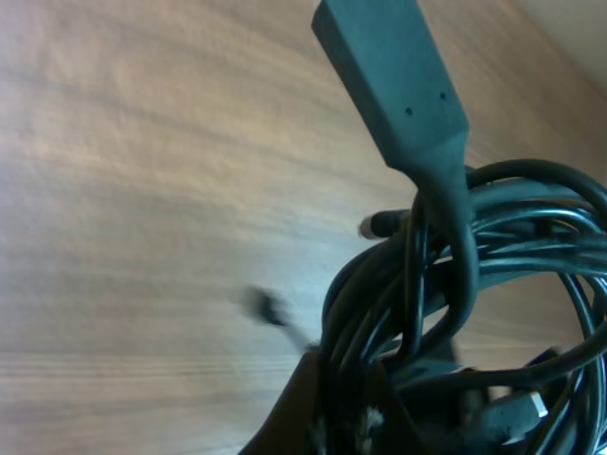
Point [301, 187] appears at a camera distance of 387 mm.
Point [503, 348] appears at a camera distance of 591 mm.
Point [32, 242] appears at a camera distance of 279 mm.
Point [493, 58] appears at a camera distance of 550 mm.
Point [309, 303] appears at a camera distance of 396 mm.
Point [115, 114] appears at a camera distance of 302 mm.
